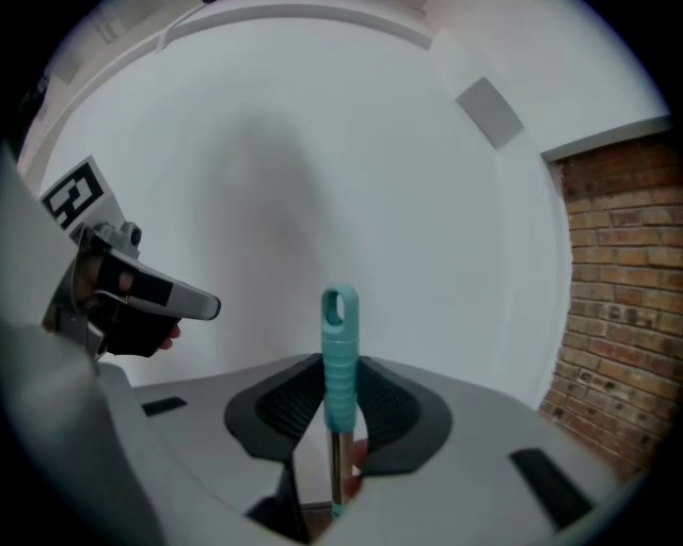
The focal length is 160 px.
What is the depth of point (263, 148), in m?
0.23
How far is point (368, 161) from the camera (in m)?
0.27
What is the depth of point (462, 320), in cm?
33.7
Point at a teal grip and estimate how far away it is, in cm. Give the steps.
Location: (337, 333)
Edges: (322, 358), (358, 358)
Size in the image = 358 − 322 = 36 px
Actual size ≈ 2.2 cm
Depth = focal length × actual size / size in the image = 160 × 2.2 / 36 = 9.8 cm
